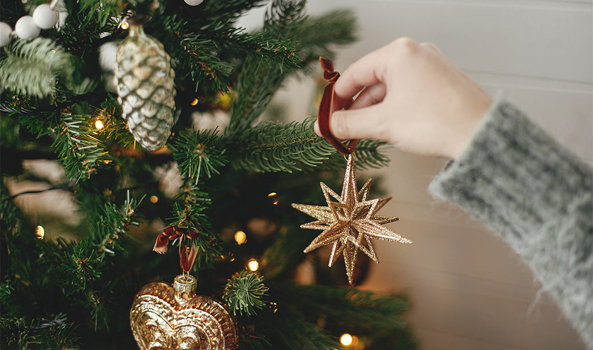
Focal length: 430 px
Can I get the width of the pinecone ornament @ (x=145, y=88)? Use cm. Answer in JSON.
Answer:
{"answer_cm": 3.6}
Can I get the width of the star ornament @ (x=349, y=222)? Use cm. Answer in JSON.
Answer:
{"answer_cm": 8.6}
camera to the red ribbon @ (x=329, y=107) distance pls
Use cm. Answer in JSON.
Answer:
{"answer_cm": 34.5}
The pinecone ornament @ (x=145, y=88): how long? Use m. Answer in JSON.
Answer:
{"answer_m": 0.082}
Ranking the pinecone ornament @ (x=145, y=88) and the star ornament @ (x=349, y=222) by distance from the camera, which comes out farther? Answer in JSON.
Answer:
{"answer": "star ornament"}
